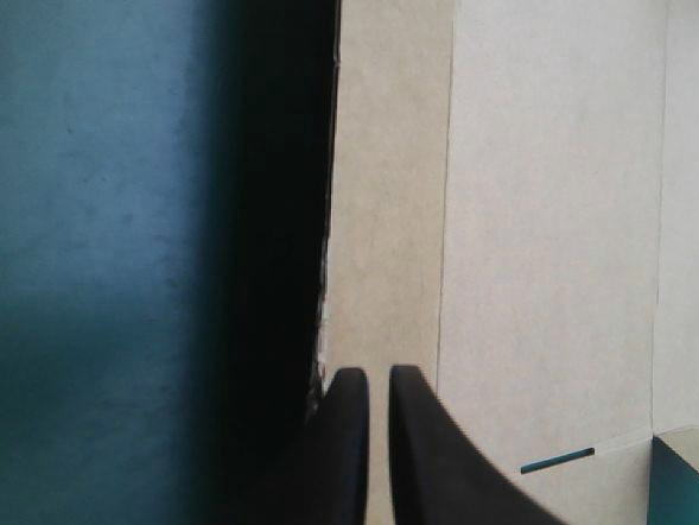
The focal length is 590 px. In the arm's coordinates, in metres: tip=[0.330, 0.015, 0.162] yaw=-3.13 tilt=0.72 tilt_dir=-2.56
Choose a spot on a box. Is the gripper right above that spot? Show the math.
Box: pixel (546, 238)
Spot straight below the gripper: (216, 356)
Gap right in the image ≈ 0.173 m
Gap up in the image ≈ 0.038 m
Image right, in the arm's axes = (cos(yaw), sin(yaw)) = (cos(-3.13), sin(-3.13)) = (-1.000, -0.012)
Image up, in the arm's axes = (-sin(yaw), cos(yaw)) = (0.012, -1.000)
Move = gap right × image right + gap up × image up = 0.173 × (-1.000, -0.012) + 0.038 × (0.012, -1.000) = (-0.173, -0.040) m
Goal = tip + move = (0.330, 0.015) + (-0.173, -0.040) = (0.157, -0.025) m
Length of the move = √((-0.173)² + (-0.040)²) = 0.178 m
Lined up (within 0.02 m)? 0.178 ≥ 0.02, so no
